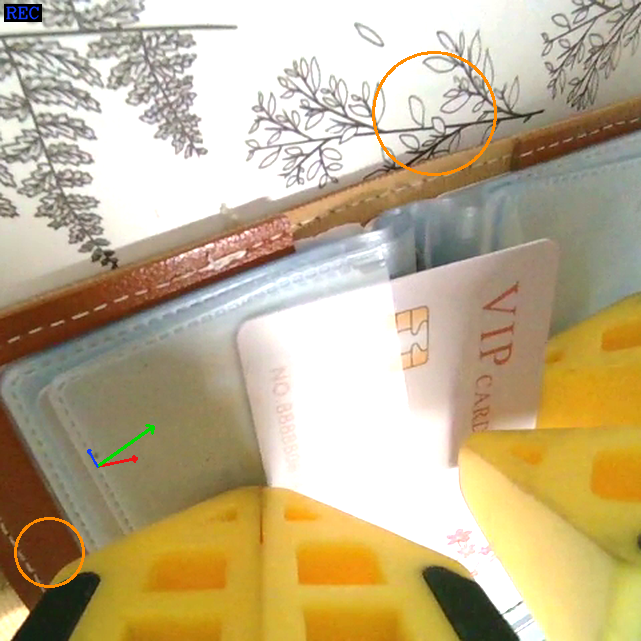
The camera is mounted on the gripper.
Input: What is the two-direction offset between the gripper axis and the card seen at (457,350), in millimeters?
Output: 33 right, then 29 up
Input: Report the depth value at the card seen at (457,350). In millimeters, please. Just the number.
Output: 88
